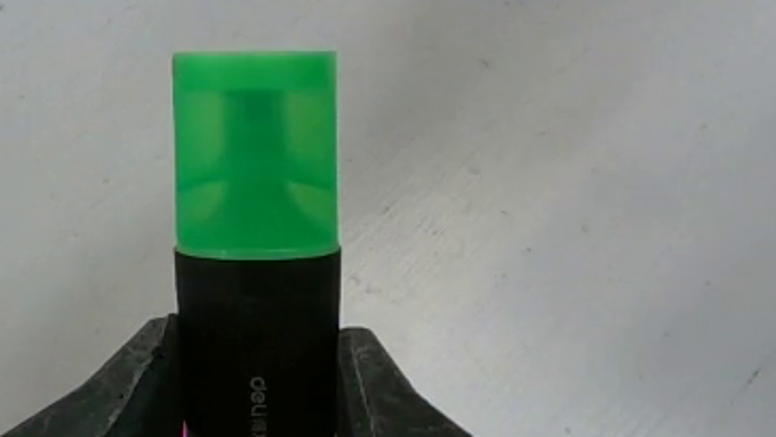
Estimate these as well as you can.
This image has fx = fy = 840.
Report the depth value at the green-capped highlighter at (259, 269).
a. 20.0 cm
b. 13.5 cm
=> b
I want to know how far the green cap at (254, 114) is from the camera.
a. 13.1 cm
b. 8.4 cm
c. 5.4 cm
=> a
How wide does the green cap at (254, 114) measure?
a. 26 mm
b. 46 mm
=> a
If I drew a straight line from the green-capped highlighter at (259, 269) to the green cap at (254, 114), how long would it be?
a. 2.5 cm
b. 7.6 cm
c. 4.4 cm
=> a
